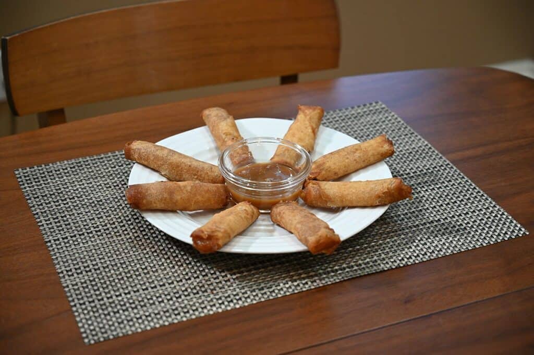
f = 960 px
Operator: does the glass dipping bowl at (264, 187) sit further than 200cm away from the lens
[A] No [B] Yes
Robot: A
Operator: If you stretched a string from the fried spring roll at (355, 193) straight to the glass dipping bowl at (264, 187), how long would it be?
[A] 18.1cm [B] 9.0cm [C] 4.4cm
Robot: B
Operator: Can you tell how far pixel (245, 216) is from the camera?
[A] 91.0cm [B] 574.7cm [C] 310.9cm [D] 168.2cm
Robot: A
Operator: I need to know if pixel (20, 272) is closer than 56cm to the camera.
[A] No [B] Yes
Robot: A
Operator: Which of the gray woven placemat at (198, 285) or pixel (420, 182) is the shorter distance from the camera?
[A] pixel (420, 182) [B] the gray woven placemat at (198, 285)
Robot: B
